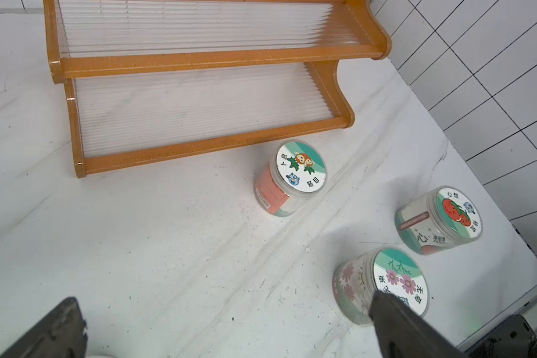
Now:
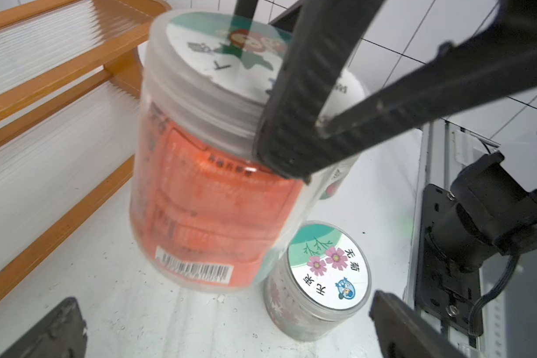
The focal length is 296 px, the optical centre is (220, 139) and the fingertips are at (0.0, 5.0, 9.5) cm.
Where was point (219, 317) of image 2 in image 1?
[301, 258]
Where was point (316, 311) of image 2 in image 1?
[371, 300]
